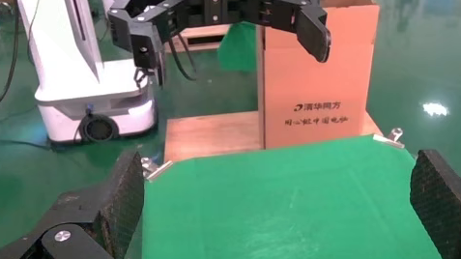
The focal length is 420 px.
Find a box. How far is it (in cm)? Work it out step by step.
Pixel: (311, 92)
Edges: (258, 66), (371, 66)
Span in pixels = 371 − 258 = 113 px
True span ≈ 45.2 cm
Distance from the camera = focal length × true span / span in pixels = 420 × 45.2 / 113 = 168.0 cm
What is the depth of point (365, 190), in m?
0.887
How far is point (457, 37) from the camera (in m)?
3.164
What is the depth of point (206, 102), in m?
2.641
